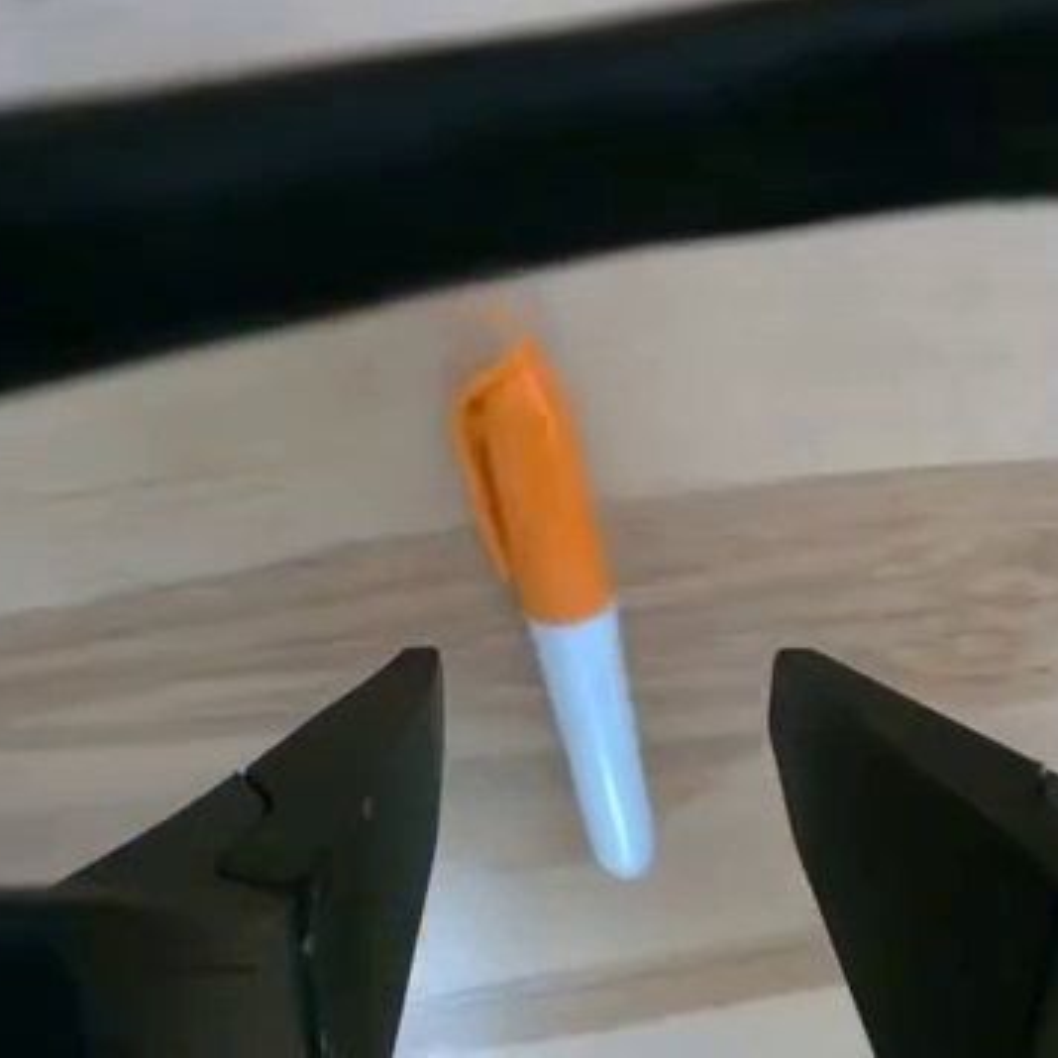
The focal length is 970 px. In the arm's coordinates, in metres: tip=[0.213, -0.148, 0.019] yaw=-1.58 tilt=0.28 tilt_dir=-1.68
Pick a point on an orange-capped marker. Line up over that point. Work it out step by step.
Orange-capped marker: at (554, 595)
Spot straight below the gripper: (561, 617)
Offset right in the image: about -0.001 m
Offset up in the image: about 0.003 m
Image right, in the arm's axes = (cos(yaw), sin(yaw)) = (cos(-1.58), sin(-1.58)) = (-0.009, -1.000)
Image up, in the arm's axes = (-sin(yaw), cos(yaw)) = (1.000, -0.009)
Move = offset right * image right + offset up * image up = -0.001 * (-0.009, -1.000) + 0.003 * (1.000, -0.009) = (0.003, 0.001) m
Goal = tip + move = (0.213, -0.148) + (0.003, 0.001) = (0.216, -0.147) m
Distance to move = sqrt(0.003^2 + 0.001^2) = 0.003 m
Lined up already (within 0.02 m)? 0.003 < 0.02, so yes
